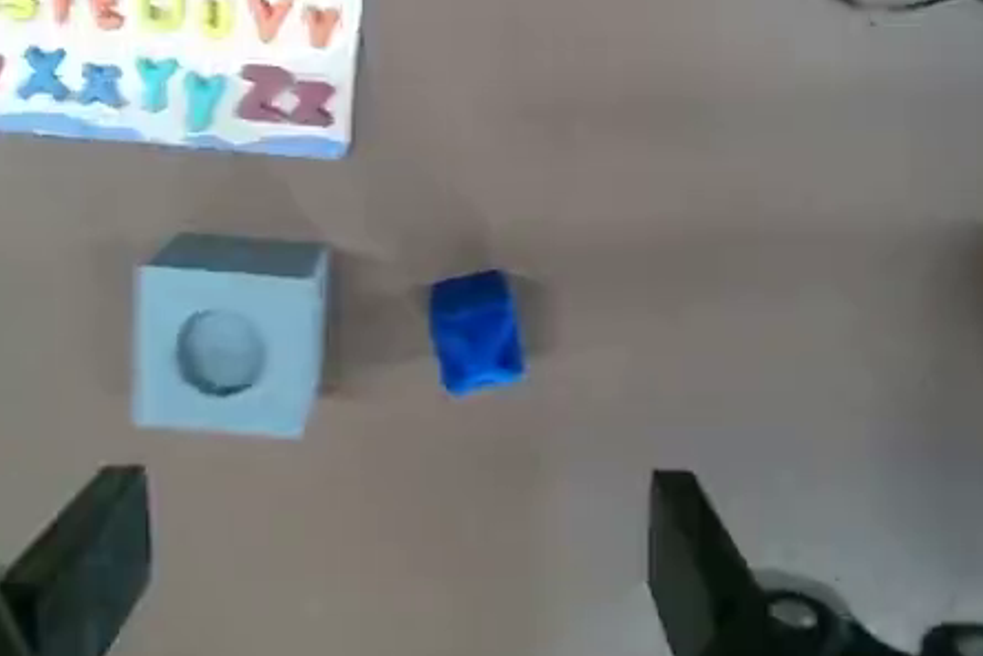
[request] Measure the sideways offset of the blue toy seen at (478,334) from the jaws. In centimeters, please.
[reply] 1.8 centimeters to the right
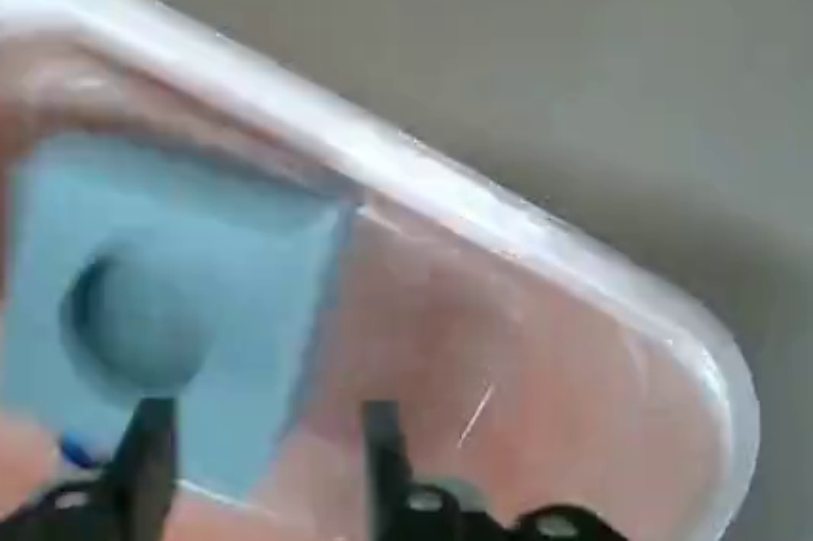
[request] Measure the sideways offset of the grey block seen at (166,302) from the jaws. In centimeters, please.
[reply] 4.7 centimeters to the left
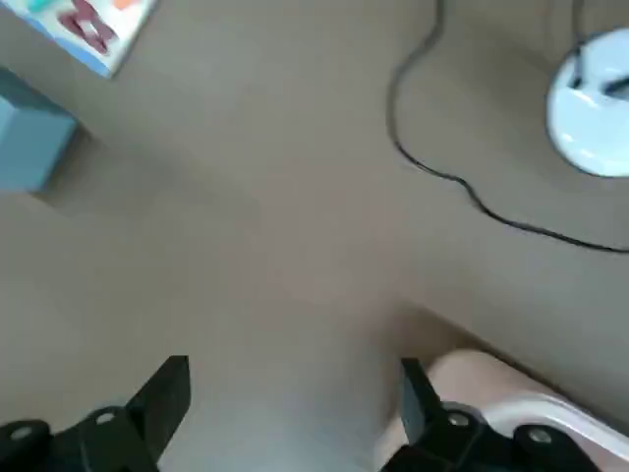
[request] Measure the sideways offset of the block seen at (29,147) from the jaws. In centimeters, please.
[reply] 26.4 centimeters to the left
